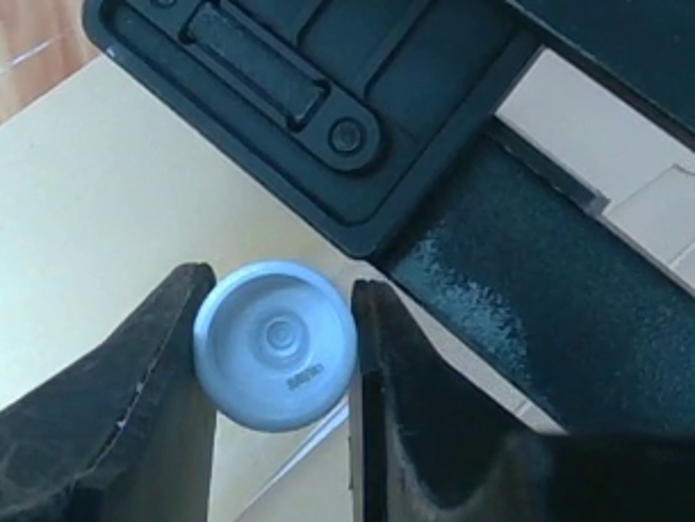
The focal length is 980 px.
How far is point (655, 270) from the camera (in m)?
0.110
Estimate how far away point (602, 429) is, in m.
0.110
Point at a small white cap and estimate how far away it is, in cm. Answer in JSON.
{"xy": [274, 336], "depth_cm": 11.9}
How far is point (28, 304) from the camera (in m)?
0.179
